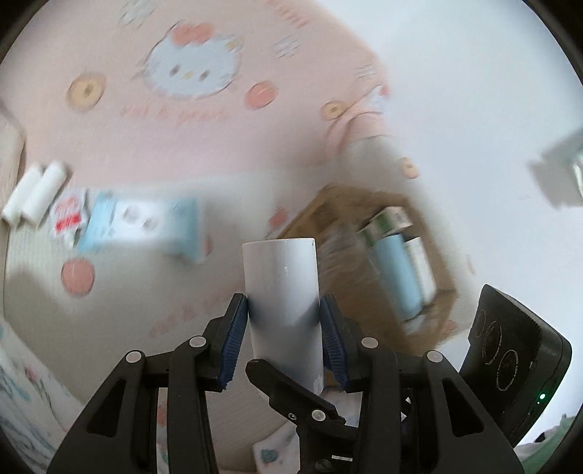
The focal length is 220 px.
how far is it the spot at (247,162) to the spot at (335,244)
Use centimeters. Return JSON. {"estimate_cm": 32}
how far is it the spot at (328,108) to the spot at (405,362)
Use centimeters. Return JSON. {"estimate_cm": 60}
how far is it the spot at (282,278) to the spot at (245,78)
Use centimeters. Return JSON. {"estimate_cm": 43}
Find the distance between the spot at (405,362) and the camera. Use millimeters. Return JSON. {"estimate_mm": 68}
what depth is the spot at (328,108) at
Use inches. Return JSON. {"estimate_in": 20}
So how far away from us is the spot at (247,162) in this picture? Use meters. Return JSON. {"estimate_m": 0.47}
